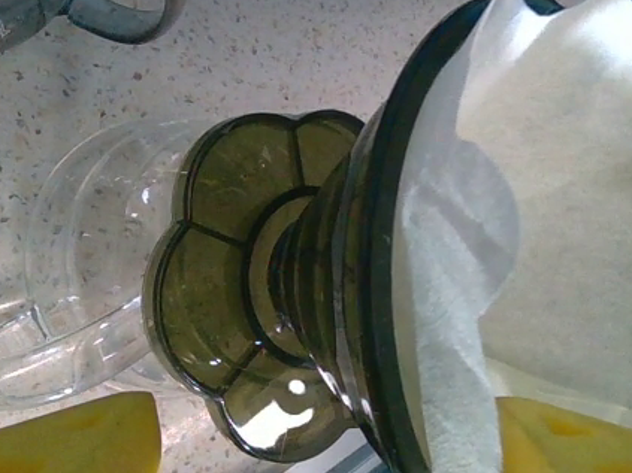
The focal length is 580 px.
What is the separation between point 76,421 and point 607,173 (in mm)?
115

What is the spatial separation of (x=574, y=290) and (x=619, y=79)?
4.7cm

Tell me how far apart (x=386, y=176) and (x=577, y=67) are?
0.062m

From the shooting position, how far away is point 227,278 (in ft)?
0.475

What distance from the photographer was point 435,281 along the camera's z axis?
76 millimetres

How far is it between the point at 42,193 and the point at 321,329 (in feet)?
0.508

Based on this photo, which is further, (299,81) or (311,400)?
(299,81)

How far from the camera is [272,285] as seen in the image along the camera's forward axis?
147mm

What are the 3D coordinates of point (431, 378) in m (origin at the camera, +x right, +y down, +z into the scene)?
(0.015, 0.018, 0.076)

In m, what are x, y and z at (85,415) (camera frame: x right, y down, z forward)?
(-0.032, 0.025, 0.082)

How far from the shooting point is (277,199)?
0.155m

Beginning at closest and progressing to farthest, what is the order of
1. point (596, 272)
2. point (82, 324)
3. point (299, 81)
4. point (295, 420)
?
point (596, 272) → point (295, 420) → point (82, 324) → point (299, 81)

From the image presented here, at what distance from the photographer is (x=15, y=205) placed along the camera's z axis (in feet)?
0.677

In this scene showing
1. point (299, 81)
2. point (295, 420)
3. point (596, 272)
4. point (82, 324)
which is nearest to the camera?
point (596, 272)

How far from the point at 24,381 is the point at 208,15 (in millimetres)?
171

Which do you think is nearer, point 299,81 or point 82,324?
point 82,324

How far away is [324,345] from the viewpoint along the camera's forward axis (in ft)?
0.319

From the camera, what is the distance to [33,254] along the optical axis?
20.9cm

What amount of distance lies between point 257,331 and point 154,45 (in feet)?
0.497

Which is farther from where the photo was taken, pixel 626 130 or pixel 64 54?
pixel 64 54

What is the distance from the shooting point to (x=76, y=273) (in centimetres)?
21.9

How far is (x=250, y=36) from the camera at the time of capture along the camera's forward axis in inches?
10.84

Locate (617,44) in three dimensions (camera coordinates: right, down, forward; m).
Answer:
(0.058, -0.037, 0.110)
